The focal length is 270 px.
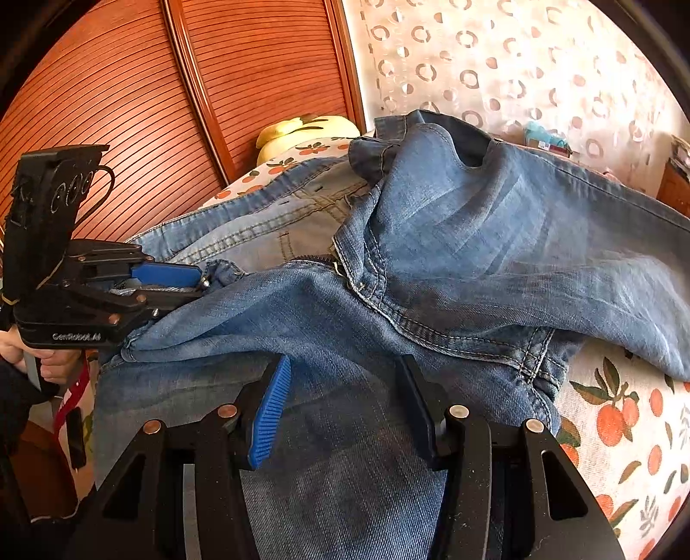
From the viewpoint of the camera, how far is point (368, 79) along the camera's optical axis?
1.590 metres

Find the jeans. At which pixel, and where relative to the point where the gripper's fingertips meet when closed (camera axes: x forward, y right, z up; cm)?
(474, 258), offset (2.7, 8.2, 6.3)

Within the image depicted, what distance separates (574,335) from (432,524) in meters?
0.116

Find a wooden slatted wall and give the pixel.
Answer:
[129,86]

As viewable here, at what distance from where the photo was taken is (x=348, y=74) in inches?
35.99

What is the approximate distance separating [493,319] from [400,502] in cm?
9.2

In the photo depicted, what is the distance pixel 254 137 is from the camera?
73.2 cm

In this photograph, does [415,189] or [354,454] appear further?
[415,189]

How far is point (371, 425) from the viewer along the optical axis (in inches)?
4.31

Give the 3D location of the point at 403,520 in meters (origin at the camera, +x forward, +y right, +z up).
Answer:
(0.076, 0.023, -0.083)

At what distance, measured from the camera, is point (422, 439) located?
0.077m

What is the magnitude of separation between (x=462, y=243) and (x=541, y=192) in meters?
0.121

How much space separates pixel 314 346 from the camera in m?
0.135

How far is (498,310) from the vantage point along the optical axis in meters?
0.121

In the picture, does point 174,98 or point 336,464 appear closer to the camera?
point 336,464

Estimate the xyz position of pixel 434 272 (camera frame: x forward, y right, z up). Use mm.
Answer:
(153, 54, 16)

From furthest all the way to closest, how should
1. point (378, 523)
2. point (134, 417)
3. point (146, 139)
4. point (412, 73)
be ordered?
point (412, 73) > point (146, 139) > point (134, 417) > point (378, 523)

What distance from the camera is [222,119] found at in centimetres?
60.6

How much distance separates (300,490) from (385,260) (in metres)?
0.127
